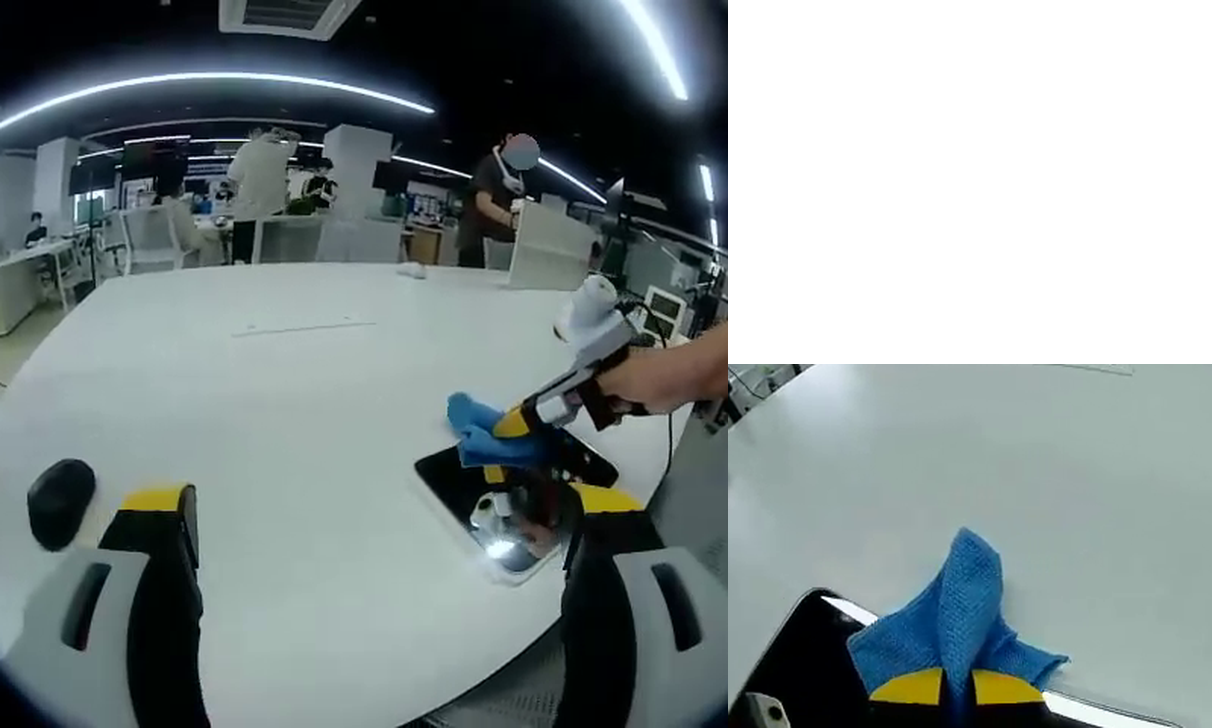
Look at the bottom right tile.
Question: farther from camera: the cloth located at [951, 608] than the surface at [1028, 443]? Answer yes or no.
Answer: no

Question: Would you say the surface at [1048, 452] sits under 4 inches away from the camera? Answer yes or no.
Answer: no

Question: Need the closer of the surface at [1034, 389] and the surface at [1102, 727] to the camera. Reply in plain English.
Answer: Looks like the surface at [1102, 727].

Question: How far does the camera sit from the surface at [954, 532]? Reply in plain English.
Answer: The camera is 7.5 inches from the surface at [954, 532].

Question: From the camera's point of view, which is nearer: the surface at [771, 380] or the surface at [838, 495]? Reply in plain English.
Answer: The surface at [838, 495] sits closer.

